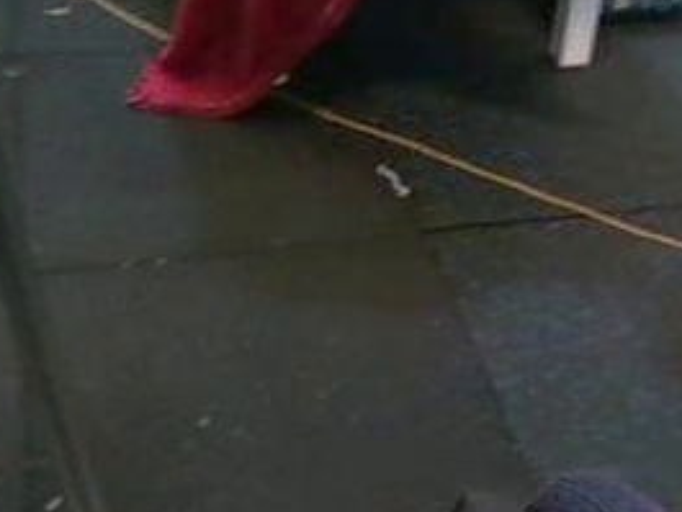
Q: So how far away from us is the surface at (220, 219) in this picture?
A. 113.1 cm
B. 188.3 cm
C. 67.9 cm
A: A.
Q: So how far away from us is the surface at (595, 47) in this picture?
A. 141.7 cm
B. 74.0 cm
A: A.
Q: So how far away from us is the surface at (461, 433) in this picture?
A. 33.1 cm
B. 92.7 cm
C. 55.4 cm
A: B.
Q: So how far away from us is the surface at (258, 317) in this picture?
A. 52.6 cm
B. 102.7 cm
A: B.
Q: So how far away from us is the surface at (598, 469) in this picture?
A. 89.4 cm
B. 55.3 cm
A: A.
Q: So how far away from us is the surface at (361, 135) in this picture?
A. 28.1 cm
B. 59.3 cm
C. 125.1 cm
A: C.
